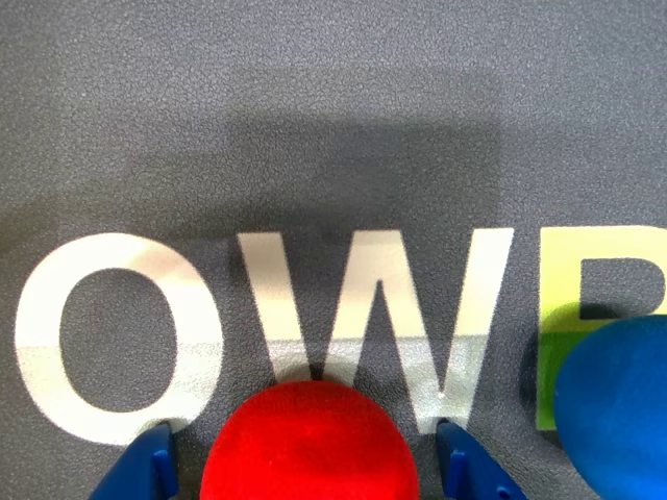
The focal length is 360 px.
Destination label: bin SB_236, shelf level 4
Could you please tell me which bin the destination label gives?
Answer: The destination label gives bin SB_236.
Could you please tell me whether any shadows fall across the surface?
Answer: Yes, there are shadows on the surface.
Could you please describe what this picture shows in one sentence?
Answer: A red ball and a blue ball are on a grey textured surface printed with large pale and yellow-green letters.
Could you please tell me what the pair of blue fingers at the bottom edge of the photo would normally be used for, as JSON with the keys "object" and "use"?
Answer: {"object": "blue gripper fingers", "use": "grasping and holding objects"}
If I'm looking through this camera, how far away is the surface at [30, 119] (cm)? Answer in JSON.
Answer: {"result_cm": 6.4}
